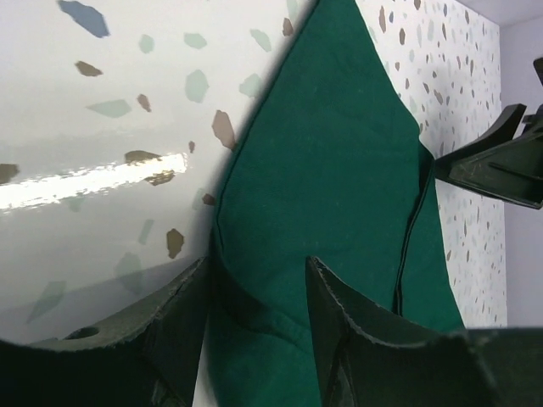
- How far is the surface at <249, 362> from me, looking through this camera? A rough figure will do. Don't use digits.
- Seventeen centimetres.
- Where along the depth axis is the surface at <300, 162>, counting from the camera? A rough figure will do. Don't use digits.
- Nineteen centimetres.
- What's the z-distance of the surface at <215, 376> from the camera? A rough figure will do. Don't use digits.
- Fifteen centimetres.
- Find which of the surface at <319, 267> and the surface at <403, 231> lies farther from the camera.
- The surface at <403, 231>.
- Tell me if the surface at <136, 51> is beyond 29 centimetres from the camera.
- Nope.
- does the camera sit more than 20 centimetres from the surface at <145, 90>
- Nope.
